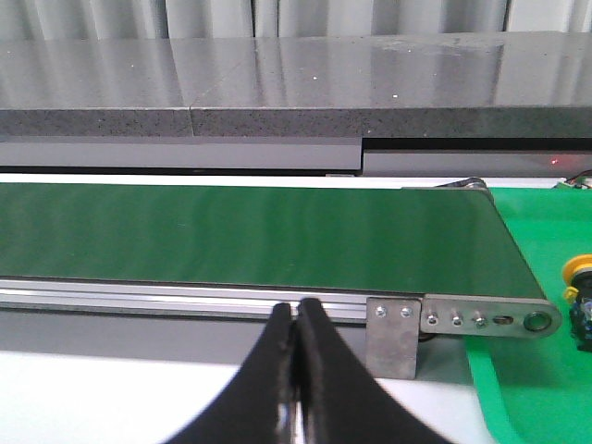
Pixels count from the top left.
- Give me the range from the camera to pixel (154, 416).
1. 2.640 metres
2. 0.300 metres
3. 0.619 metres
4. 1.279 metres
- 2
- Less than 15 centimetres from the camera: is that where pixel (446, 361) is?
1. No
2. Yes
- 1
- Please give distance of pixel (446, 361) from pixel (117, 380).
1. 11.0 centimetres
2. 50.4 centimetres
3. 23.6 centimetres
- 3
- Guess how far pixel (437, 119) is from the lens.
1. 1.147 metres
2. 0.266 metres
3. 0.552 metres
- 3
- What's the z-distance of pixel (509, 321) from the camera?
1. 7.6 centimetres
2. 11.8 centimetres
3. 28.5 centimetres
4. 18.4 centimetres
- 3
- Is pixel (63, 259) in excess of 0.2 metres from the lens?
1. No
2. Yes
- 2
